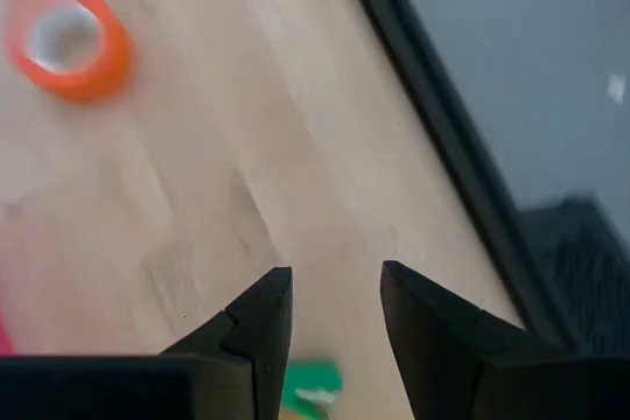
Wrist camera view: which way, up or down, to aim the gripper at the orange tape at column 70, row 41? Up.
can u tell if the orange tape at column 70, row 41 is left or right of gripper Left.
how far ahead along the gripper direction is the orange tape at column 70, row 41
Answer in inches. ~5.7 in.
